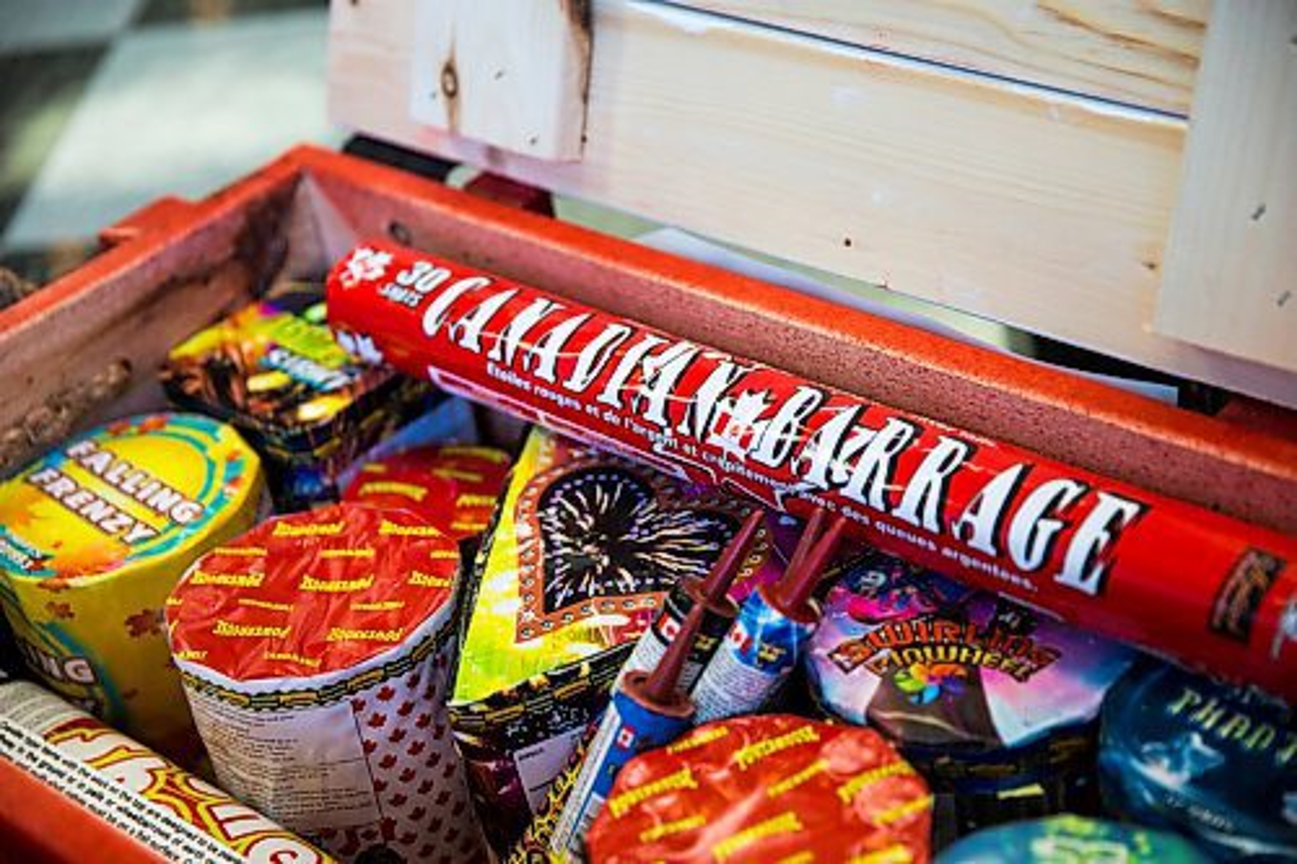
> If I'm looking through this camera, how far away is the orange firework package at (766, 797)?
About 56.6 centimeters
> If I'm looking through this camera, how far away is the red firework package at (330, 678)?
About 64.4 centimeters
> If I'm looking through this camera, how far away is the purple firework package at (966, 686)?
About 60.0 centimeters
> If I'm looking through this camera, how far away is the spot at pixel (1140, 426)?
About 63.3 centimeters
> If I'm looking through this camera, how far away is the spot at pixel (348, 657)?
About 64.8 centimeters
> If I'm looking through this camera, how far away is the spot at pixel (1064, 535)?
About 59.8 centimeters
